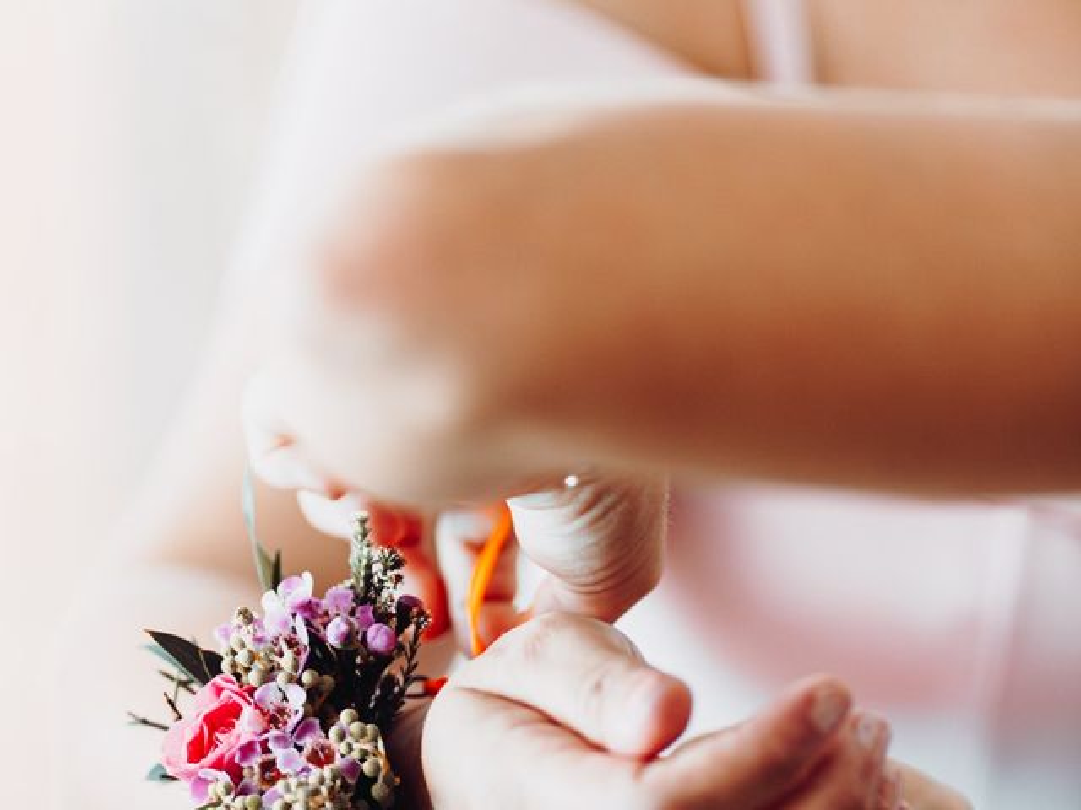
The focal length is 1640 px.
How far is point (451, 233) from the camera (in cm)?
28.0
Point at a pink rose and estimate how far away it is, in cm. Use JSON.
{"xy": [210, 731], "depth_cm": 45.9}
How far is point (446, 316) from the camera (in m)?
0.279
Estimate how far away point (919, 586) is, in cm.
63.4
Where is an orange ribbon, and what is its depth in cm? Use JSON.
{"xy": [487, 574], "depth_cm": 49.9}
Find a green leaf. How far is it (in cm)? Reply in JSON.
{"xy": [257, 549], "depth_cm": 53.8}
